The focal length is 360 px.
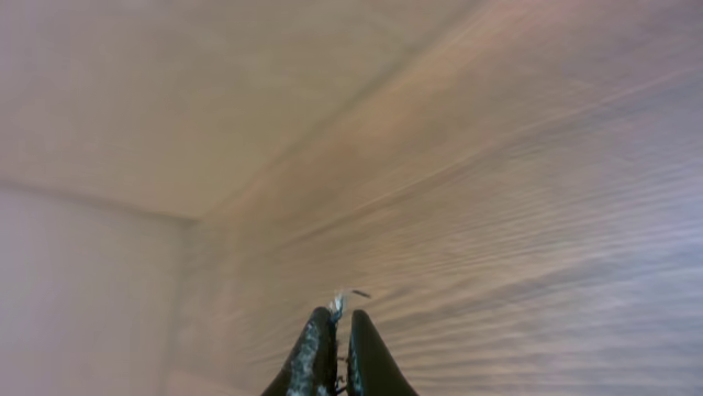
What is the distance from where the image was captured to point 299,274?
473 mm

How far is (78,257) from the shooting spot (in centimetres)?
83.7

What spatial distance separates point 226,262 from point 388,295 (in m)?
0.47

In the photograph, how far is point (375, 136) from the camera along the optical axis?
40.6 centimetres

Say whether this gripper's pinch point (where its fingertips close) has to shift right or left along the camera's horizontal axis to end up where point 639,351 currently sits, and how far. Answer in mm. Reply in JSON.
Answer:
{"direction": "right", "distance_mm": 150}

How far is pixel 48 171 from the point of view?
2.343ft

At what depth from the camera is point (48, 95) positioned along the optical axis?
1.672ft

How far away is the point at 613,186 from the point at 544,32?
131 millimetres

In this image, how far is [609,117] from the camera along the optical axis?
217mm

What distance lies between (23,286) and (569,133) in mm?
1030

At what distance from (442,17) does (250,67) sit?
0.24 m

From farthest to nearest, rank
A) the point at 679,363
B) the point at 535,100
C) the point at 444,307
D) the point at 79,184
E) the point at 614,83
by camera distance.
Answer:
the point at 79,184 → the point at 444,307 → the point at 535,100 → the point at 614,83 → the point at 679,363

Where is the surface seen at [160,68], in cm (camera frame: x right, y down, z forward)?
(-24.2, -16.3, 45.5)

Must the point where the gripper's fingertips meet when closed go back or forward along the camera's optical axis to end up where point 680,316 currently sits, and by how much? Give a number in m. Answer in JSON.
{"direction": "forward", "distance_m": 0.078}

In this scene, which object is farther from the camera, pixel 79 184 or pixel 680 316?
pixel 79 184

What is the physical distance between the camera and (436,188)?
1.036ft

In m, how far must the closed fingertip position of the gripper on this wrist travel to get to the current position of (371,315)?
0.26

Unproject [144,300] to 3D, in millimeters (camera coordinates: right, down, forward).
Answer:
(-525, 269, 909)

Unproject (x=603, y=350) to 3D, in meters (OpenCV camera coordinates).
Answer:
(0.140, 0.085, 0.194)

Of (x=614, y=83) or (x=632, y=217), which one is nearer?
(x=632, y=217)

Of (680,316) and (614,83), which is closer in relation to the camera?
(680,316)

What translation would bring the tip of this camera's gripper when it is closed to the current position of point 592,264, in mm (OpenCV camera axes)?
(143, 5, 112)

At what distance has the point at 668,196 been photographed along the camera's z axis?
18.6 cm

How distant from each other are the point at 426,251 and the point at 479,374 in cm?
10.1

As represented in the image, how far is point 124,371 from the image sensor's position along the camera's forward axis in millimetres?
847

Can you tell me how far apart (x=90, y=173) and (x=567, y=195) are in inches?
32.61

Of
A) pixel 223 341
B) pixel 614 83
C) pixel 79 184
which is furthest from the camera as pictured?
pixel 79 184
